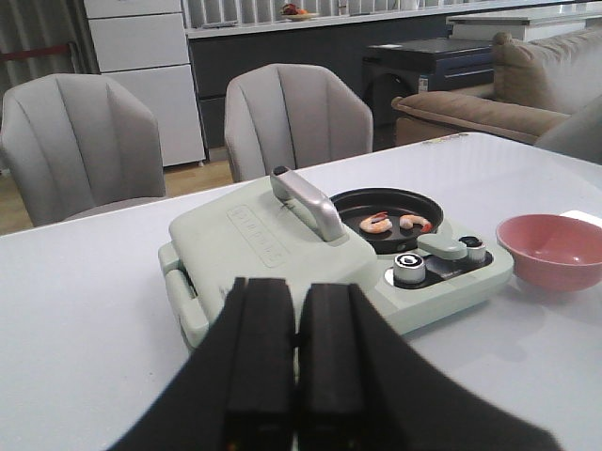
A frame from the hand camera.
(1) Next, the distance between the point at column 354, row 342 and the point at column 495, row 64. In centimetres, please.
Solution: 208.3cm
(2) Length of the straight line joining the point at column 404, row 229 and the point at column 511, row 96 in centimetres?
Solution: 156.3cm
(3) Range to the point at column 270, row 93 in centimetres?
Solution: 146.6cm
